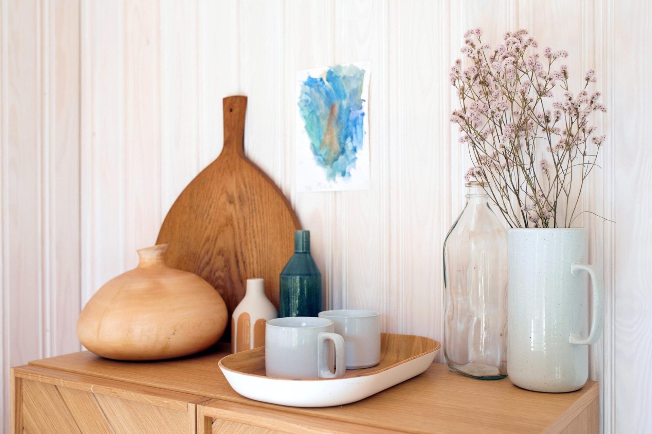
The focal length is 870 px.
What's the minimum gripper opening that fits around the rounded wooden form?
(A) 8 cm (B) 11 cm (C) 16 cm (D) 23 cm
D
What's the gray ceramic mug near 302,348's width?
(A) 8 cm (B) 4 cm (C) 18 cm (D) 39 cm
A
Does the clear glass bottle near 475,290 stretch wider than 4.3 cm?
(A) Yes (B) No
A
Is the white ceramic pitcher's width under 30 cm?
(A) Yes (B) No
A
